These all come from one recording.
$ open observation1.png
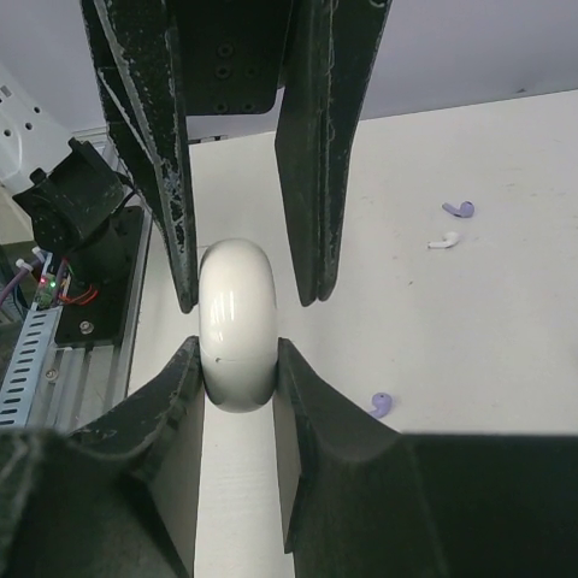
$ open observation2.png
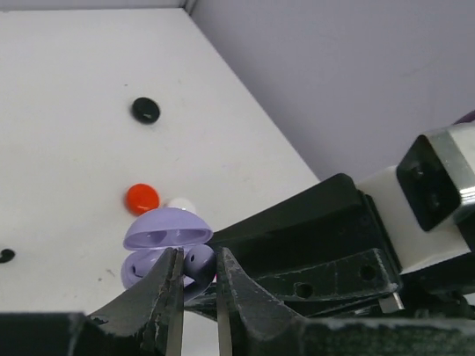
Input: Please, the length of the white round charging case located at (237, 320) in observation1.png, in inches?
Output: 1.8 in
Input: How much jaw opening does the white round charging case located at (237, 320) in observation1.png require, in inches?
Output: 0.8 in
